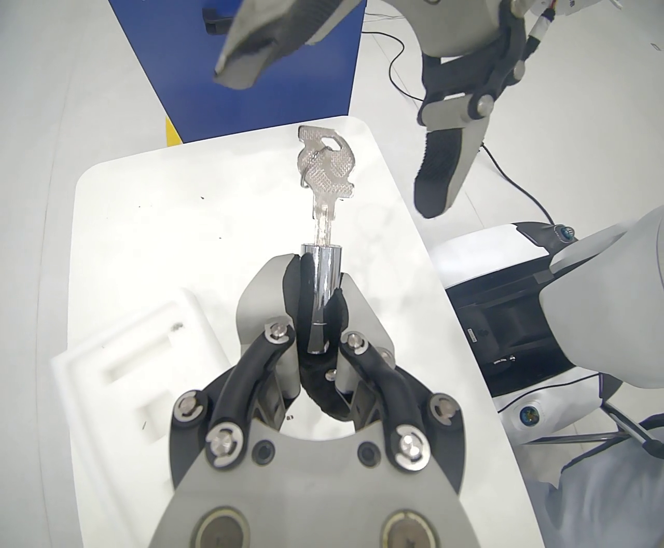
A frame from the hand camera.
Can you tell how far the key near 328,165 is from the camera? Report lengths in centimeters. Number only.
11.2
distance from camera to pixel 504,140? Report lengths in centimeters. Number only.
136.0
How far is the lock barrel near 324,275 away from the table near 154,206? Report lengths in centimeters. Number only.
46.5
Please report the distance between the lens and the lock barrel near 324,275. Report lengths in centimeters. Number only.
10.9
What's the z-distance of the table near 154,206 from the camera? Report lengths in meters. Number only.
0.441
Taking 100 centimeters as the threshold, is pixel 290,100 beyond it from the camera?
No
